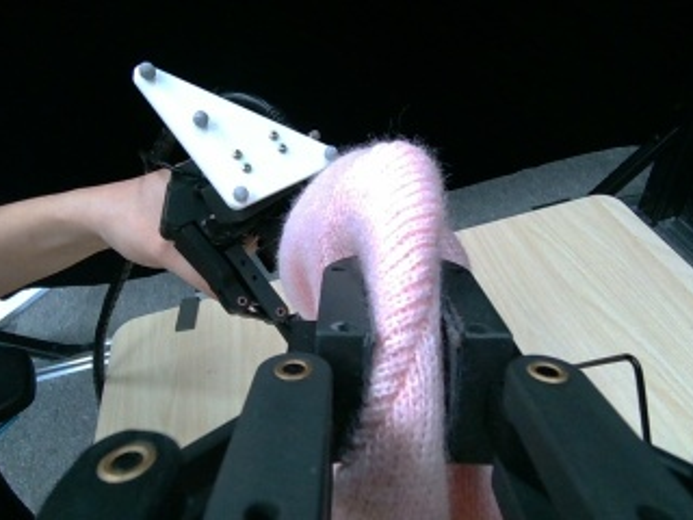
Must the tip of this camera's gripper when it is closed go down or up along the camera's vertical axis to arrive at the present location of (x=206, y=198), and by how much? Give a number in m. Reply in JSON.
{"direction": "up", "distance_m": 0.037}

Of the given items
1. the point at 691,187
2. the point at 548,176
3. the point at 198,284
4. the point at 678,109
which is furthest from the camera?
the point at 548,176

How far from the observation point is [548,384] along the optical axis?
6.6 centimetres

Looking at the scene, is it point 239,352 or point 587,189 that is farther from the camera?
point 587,189

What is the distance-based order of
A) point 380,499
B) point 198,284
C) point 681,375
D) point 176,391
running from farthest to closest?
point 176,391 > point 681,375 > point 198,284 > point 380,499

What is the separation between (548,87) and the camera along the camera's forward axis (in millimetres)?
1189

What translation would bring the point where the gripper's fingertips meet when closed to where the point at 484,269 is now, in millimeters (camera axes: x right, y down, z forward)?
(139, 4, 393)

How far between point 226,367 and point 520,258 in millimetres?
329

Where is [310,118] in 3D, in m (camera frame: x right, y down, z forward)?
(-0.083, -0.331, 1.097)

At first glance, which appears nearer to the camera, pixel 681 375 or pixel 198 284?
pixel 198 284

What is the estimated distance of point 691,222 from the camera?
54.08 inches

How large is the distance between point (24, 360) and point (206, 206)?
36.9 cm

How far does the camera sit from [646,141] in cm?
129.9

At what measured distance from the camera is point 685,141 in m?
1.219

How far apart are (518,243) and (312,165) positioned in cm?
37.1

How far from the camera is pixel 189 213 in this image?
24.4 cm

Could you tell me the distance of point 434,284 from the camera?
8.6cm

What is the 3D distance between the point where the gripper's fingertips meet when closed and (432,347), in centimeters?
3.3

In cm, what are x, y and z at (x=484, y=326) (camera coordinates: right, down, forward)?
(2.3, 1.1, 8.0)

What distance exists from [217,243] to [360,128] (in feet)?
3.140

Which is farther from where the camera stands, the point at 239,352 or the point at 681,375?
the point at 239,352

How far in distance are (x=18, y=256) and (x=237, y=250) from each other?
17.7 cm

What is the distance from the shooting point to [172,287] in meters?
1.517

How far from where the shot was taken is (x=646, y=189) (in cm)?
139.6

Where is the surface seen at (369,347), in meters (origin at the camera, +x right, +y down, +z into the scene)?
(0.004, 0.015, 0.080)

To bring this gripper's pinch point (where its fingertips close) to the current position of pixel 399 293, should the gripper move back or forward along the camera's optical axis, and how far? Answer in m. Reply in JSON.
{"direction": "back", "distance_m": 0.028}

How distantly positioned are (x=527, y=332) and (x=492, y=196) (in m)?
1.123
